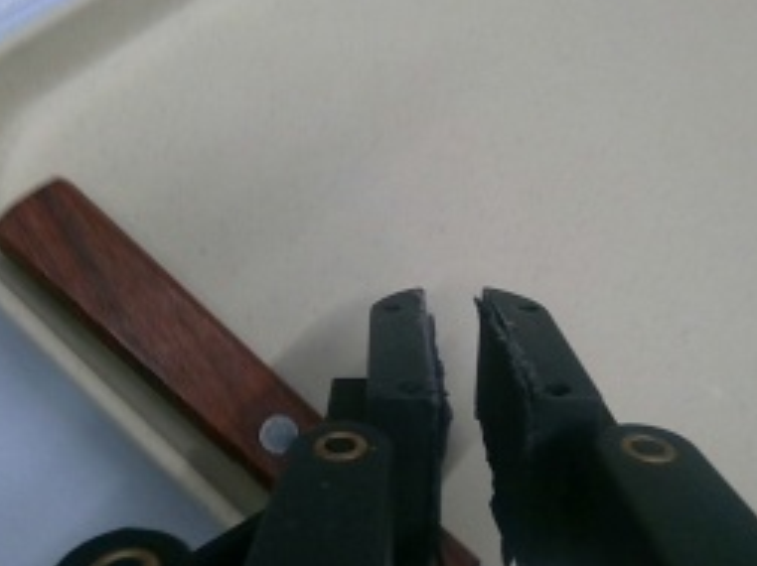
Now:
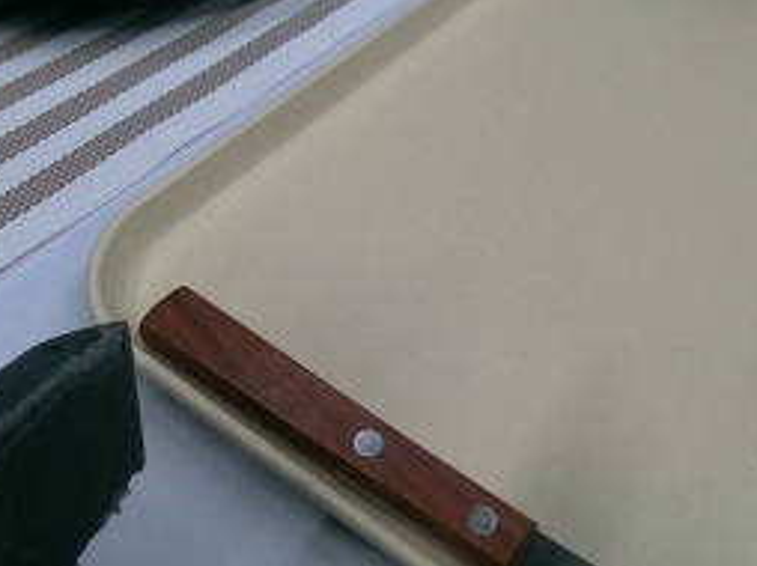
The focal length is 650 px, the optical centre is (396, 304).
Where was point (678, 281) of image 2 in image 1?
[710, 239]
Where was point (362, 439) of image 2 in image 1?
[271, 427]
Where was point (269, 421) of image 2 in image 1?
[154, 385]
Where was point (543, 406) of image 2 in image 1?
hidden
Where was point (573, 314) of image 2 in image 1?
[573, 269]
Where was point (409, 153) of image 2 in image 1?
[399, 11]
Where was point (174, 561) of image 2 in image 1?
[17, 550]
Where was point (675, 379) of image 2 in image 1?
[681, 372]
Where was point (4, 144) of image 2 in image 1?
out of view
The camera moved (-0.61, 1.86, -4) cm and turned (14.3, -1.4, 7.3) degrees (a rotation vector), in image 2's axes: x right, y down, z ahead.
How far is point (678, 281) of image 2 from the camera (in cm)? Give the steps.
In image 1: (710, 239)
Lens distortion: small
With the camera's turn undone = (710, 239) rotated by (-14.3, 1.4, -7.3) degrees = (729, 361)
Parallax in y = 361 - 281 = 80 px
Pixels from centre = 361 - 304 = 57 px
Depth = (focal length * move down - pixels from centre * move ahead) / parallax = (650 * 1.86 - 57 * (-4)) / 80 = (1209 - (-228)) / 80 = 1437 / 80 = 18.0 cm
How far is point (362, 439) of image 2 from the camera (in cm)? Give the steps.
In image 1: (271, 427)
Lens distortion: small
With the camera's turn undone = (271, 427) rotated by (-14.3, 1.4, -7.3) degrees = (306, 622)
Parallax in y = 622 - 439 = 183 px
Pixels from centre = 622 - 304 = 318 px
Depth = (focal length * move down - pixels from centre * move ahead) / parallax = (650 * 1.86 - 318 * (-4)) / 183 = (1209 - (-1272)) / 183 = 2481 / 183 = 13.6 cm
